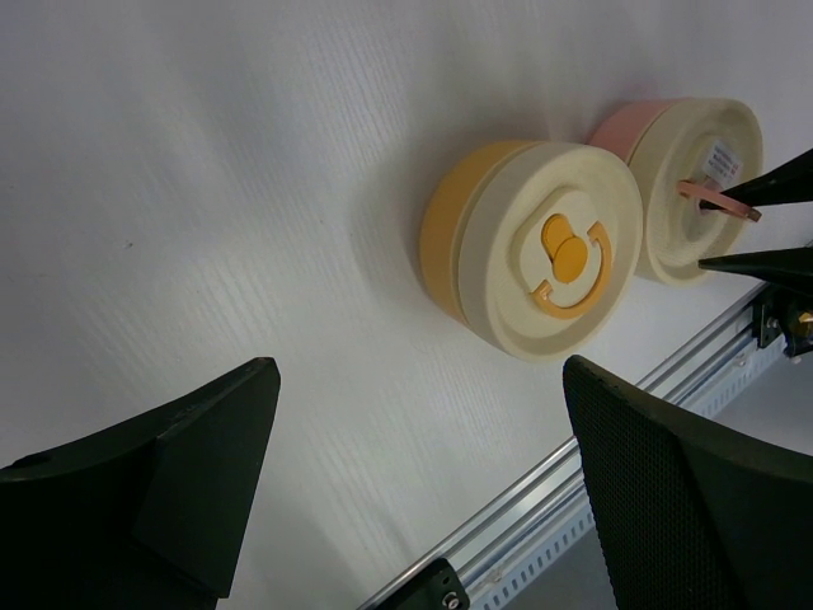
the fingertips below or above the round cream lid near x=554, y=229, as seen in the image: Below.
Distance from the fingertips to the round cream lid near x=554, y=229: 0.128 m.
